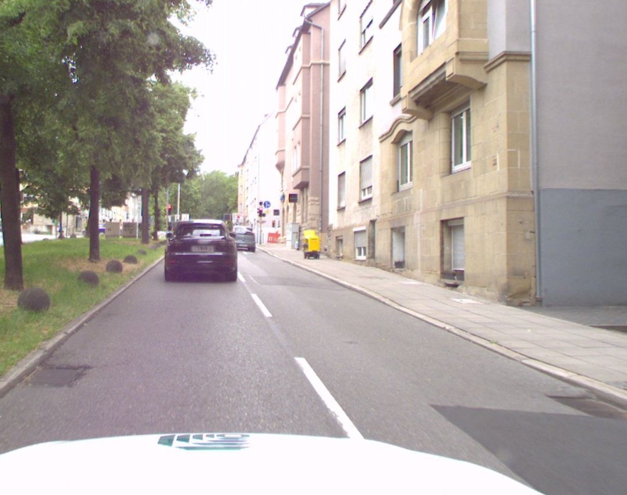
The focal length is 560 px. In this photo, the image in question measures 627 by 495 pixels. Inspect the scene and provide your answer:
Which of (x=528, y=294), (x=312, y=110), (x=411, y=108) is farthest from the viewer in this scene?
(x=312, y=110)

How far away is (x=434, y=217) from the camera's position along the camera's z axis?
16899 mm

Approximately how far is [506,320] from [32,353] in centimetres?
804

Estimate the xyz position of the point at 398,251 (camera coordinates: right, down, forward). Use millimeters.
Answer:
(2697, 98, 20587)

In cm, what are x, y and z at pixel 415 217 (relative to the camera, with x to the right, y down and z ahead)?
(292, -93, 1827)

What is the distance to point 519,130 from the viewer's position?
1335 centimetres

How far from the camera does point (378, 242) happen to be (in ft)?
71.6

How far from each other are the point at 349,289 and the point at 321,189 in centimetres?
2007

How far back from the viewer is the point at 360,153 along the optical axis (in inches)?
977

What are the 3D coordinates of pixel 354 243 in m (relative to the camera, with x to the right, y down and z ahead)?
(1.50, -0.22, 25.24)

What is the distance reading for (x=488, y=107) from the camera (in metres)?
14.2

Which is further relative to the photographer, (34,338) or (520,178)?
(520,178)

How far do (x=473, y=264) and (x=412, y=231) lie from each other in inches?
160

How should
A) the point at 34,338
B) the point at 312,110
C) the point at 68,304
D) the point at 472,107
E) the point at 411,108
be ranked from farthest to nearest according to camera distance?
1. the point at 312,110
2. the point at 411,108
3. the point at 472,107
4. the point at 68,304
5. the point at 34,338

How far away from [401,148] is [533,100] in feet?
24.8

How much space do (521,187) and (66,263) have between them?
12.1 metres

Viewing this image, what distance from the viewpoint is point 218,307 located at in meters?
10.2

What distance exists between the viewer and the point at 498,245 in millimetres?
13539

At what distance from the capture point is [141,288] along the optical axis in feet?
41.9

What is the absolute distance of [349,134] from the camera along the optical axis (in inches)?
1045

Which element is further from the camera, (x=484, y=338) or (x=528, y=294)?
(x=528, y=294)

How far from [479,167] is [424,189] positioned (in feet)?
11.0

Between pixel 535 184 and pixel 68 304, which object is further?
pixel 535 184
